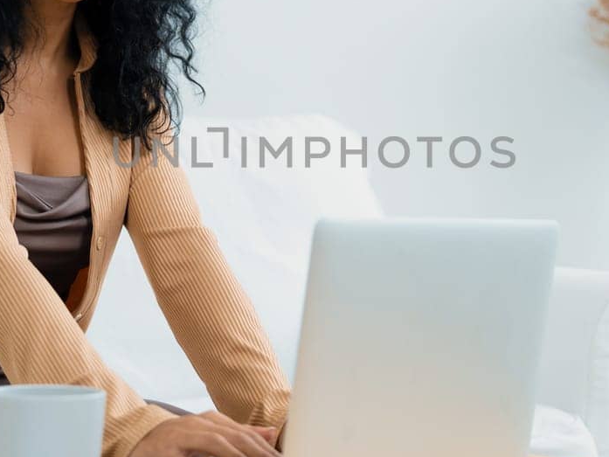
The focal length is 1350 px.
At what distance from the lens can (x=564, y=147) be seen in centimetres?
310

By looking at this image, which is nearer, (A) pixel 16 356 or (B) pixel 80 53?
(A) pixel 16 356

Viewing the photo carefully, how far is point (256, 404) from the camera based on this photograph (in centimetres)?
137

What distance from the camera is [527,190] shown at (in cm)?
307

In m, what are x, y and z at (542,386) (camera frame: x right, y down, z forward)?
(0.37, 0.25, 2.14)

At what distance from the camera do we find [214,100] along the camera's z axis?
9.02 ft

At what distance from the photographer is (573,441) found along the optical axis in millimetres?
1841

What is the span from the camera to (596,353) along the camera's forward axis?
6.82ft

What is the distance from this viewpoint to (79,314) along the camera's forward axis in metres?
1.55

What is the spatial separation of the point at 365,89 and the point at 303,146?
0.51 m

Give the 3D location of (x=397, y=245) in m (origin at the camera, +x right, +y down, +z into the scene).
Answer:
(0.06, 0.01, 0.92)

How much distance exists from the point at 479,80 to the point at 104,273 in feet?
5.37

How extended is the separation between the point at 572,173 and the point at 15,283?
214cm

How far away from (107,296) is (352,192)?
524 mm

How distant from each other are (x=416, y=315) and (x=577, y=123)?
2.26 m

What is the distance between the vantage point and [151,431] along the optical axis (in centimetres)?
103

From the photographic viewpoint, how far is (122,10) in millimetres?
1596

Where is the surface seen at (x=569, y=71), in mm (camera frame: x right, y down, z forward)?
(612, -364, 3104)

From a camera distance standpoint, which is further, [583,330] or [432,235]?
[583,330]

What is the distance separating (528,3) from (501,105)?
0.80 feet

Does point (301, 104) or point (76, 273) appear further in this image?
point (301, 104)

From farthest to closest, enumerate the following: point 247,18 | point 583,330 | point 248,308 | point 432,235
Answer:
point 247,18 → point 583,330 → point 248,308 → point 432,235

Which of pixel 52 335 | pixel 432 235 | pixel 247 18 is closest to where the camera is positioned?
pixel 432 235
